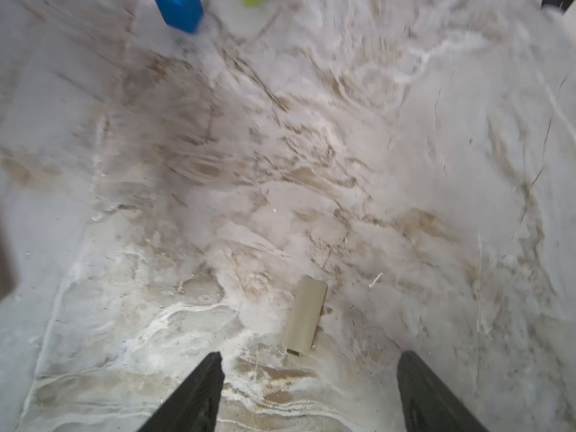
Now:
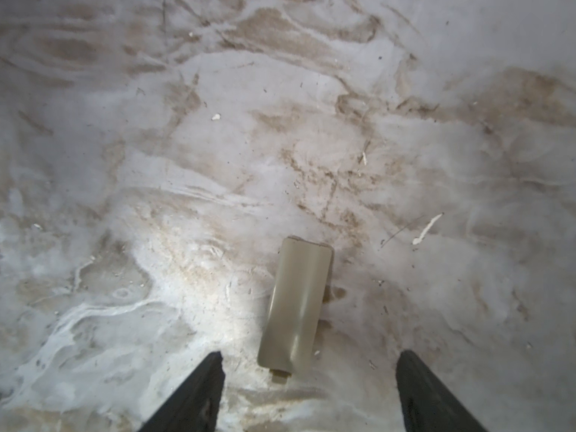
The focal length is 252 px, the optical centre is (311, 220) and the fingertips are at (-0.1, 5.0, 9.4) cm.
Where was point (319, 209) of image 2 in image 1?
[322, 262]
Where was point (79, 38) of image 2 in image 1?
[213, 165]
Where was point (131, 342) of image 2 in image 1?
[203, 329]
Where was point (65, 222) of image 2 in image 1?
[181, 253]
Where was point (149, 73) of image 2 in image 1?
[244, 185]
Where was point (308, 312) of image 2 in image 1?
[311, 320]
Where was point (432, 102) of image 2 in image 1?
[379, 218]
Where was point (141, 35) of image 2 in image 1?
[244, 168]
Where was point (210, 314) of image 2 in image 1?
[254, 316]
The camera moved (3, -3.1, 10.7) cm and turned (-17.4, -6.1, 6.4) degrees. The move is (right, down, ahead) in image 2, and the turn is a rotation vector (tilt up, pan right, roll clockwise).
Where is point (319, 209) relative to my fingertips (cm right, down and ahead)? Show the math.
In image 1: (322, 262)
Lens distortion: small, but non-square pixels can throw off triangulation
Estimated depth ≈ 11.9 cm
Right of the camera = (x − centre x) × depth / focal length = (319 − 311) × 11.9 / 252 = 0.4 cm
Down from the camera = (y − centre y) × depth / focal length = (209 − 220) × 11.9 / 252 = -0.5 cm
Offset = (right, down, depth) − fingertips = (0.4, -0.5, 11.9) − (-0.1, 5.0, 9.4) = (0.5, -5.5, 2.5) cm
Between the fingers? no
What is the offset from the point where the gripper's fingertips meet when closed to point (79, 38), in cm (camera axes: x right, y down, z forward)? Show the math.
In image 1: (213, 165)
Lens distortion: small
With the camera's turn undone = (213, 165) rotated by (17.4, 6.1, -6.4) degrees = (223, 92)
Disparity in x = 223 − 79 = 144 px
Pixels from centre = 223 − 311 = -88 px
Depth = (focal length × move right − pixels from centre × move ahead) / disparity = (252 × 3 − (-88) × 10.7) / 144 = (756 − (-941.6)) / 144 = 1697.6 / 144 = 11.8 cm
Right of the camera ≈ -10.8 cm
Down from the camera ≈ -8.0 cm
Offset = (right, down, depth) − fingertips = (-10.8, -8.0, 11.8) − (-0.1, 5.0, 9.4) = (-10.7, -13.0, 2.4) cm
Between the fingers? no
